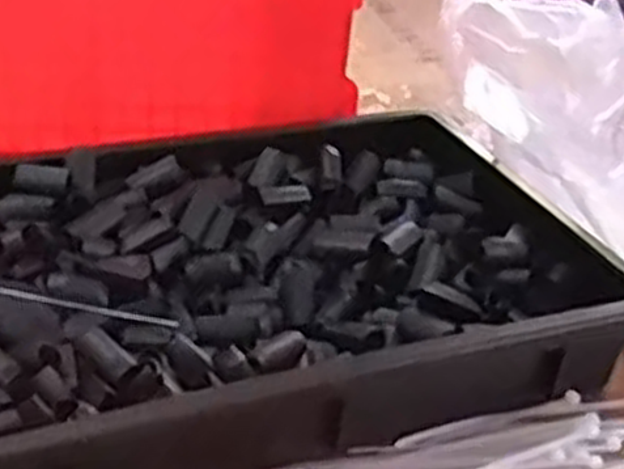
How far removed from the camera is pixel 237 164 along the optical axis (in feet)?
2.067

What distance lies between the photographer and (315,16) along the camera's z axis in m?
0.663

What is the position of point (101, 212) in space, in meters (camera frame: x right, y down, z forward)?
(-0.122, -0.012, 0.571)

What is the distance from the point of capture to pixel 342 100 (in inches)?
27.53

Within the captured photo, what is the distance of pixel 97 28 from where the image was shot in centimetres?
65.1

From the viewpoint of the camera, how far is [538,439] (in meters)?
0.508

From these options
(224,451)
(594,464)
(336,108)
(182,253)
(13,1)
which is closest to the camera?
(224,451)

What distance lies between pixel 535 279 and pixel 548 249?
23 millimetres

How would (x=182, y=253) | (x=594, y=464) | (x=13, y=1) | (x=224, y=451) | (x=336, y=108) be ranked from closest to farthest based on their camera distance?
(x=224, y=451)
(x=594, y=464)
(x=182, y=253)
(x=13, y=1)
(x=336, y=108)

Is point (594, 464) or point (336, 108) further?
point (336, 108)

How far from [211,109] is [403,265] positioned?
0.651 feet

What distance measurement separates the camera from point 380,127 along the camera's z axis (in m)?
0.673

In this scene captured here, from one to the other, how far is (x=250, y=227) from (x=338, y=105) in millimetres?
158

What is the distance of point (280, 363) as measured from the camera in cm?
48.6

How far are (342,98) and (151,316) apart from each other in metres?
0.258

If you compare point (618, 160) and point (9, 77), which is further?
point (9, 77)

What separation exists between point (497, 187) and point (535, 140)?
0.347 feet

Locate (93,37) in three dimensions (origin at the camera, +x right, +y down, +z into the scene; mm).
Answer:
(-147, -132, 653)

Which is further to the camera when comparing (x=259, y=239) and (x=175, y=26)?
(x=175, y=26)

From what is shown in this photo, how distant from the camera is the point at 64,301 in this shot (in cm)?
49.2

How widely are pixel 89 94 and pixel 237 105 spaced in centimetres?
10.3

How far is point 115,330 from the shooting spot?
50.4 centimetres

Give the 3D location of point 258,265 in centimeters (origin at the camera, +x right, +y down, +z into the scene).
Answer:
(-3.0, 1.7, 56.3)
